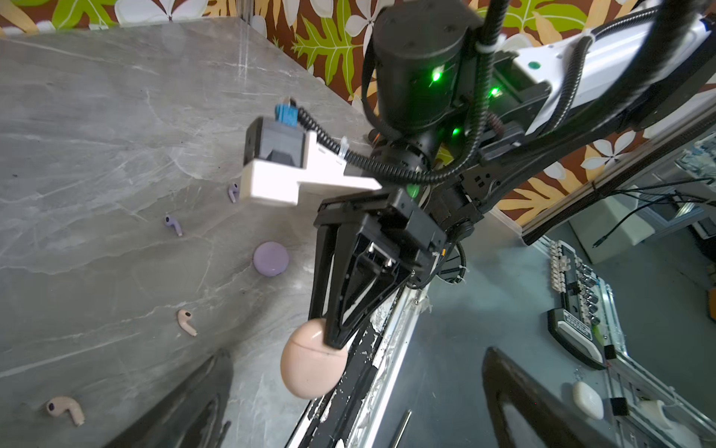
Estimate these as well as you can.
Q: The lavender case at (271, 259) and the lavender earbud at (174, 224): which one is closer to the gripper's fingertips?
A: the lavender case
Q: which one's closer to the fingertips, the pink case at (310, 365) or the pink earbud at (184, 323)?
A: the pink case
